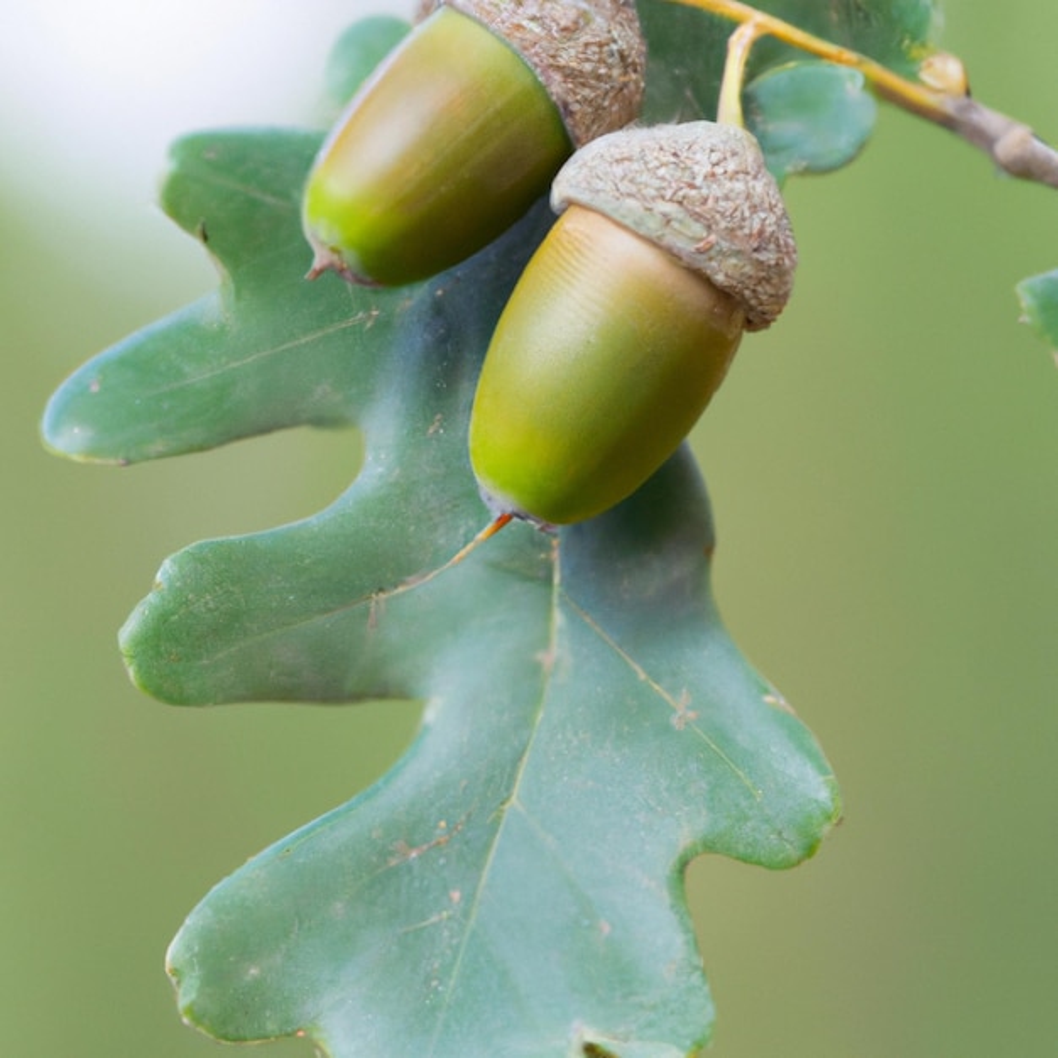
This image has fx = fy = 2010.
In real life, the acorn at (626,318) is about 3.1 cm long.
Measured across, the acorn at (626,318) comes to 1.5 cm.
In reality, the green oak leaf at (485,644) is 5.0 cm wide.
